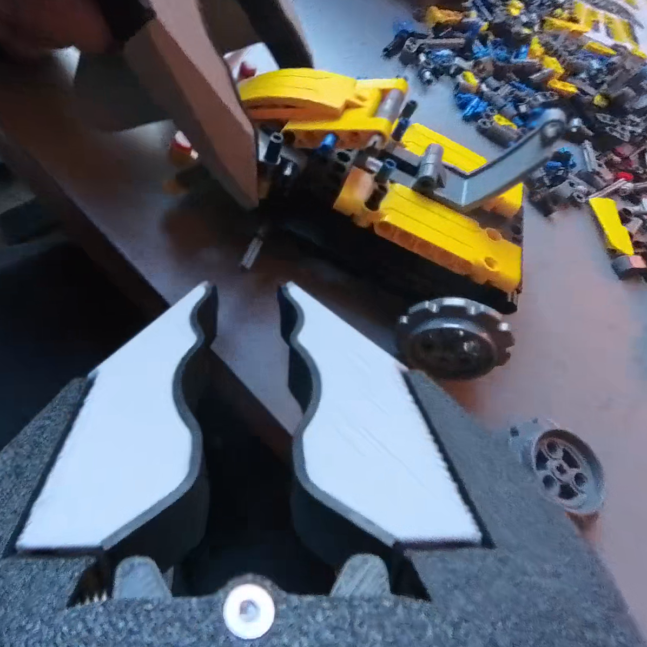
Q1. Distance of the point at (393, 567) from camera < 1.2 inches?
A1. No

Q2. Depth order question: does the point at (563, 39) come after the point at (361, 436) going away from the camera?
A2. Yes

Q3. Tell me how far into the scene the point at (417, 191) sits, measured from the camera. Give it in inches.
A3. 7.0 inches

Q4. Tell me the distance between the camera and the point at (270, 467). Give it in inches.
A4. 6.4 inches

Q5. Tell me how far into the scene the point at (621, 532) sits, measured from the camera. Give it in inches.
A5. 7.3 inches

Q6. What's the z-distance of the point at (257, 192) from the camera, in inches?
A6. 6.2 inches

